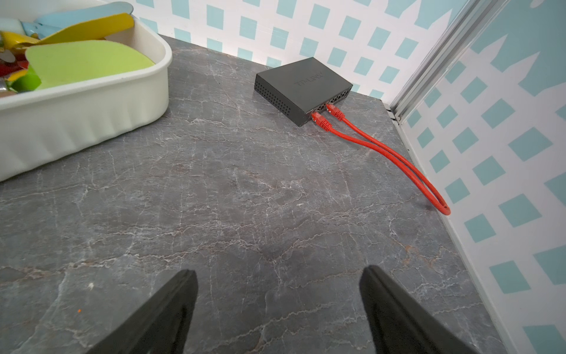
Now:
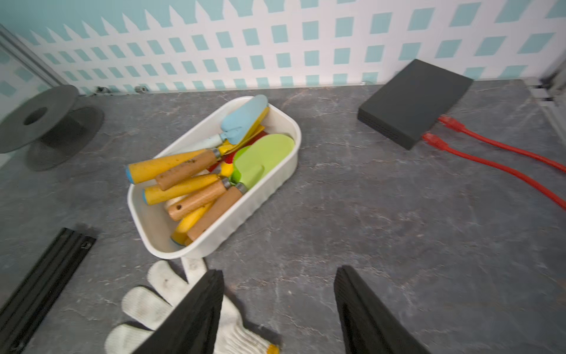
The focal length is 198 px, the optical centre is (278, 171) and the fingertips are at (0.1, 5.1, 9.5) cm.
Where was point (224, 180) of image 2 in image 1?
[2, 84]
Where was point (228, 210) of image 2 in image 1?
out of view
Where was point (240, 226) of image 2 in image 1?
[21, 176]
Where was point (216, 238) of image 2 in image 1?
out of view
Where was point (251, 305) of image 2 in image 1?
out of view
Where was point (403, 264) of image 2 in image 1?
[278, 234]
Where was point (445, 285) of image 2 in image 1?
[319, 255]
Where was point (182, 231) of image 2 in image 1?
out of view
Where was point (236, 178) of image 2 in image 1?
[29, 84]
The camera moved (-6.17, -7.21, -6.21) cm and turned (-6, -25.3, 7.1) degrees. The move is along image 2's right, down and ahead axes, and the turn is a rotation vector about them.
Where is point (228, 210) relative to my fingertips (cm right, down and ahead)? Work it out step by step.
Same point in image 1: out of view, so can't triangulate
Depth ≈ 26.4 cm
Right of the camera ≈ -6.7 cm
Down from the camera ≈ 4.8 cm
From the fingertips = (right, down, depth) - fingertips = (-6.7, 4.8, 26.4) - (0.1, 5.1, 9.5) = (-6.8, -0.3, 16.9) cm
Between the fingers? no
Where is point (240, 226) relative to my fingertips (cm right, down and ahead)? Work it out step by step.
Same point in image 1: (21, 176)
Lens distortion: small
Without the rotation = (21, 176) rotated by (6, 25.3, -7.1) degrees = (178, 174)
Shift in x = 178 - 240 = -62 px
Pixels from centre = 178 - 278 = -100 px
Depth = (focal length × move right - pixels from centre × move ahead) / shift = (198 × (-6.17) - (-100) × (-6.21)) / (-62) = (-1221.66 - 621) / (-62) = -1842.66 / (-62) = 29.7 cm
Right of the camera ≈ -5.7 cm
Down from the camera ≈ 7.7 cm
From the fingertips = (right, down, depth) - fingertips = (-5.7, 7.7, 29.7) - (0.1, 5.1, 9.5) = (-5.8, 2.6, 20.2) cm
Between the fingers? no
